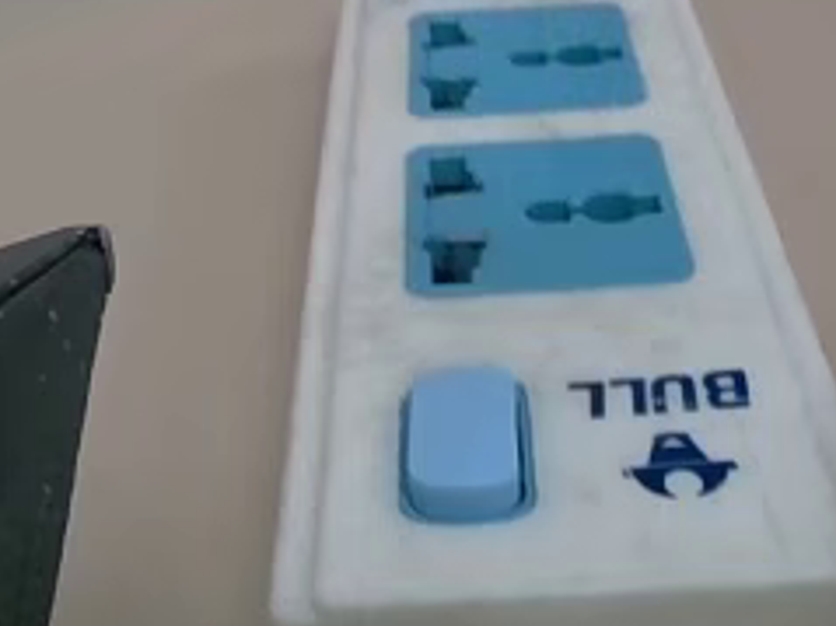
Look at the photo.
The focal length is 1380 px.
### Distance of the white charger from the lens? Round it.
approximately 5 in

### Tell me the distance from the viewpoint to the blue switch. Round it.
approximately 5 in

